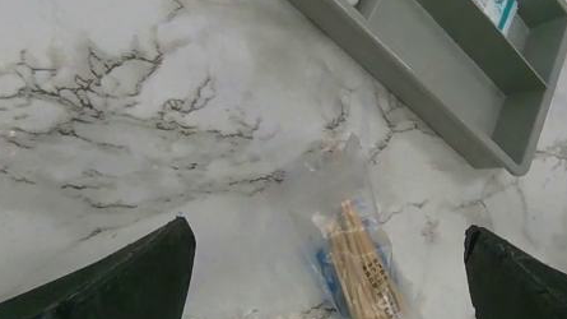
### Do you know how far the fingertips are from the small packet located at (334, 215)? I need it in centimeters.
12.7 centimeters

